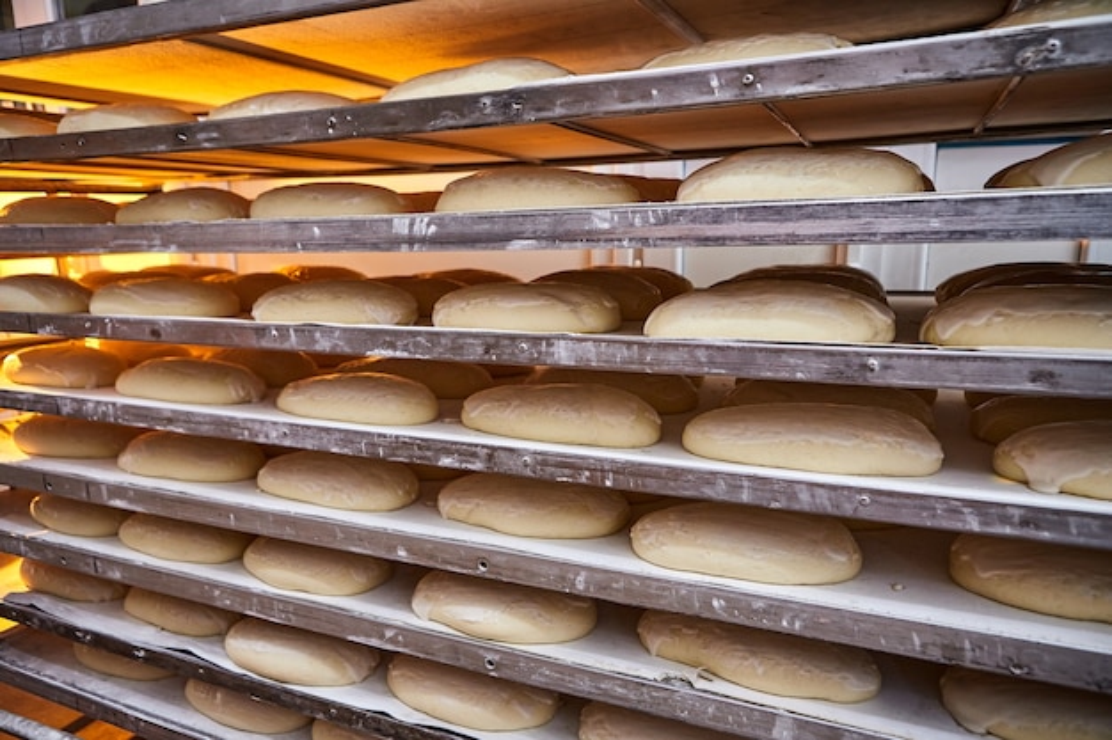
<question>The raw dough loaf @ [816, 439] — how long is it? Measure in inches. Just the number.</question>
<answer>10.0</answer>
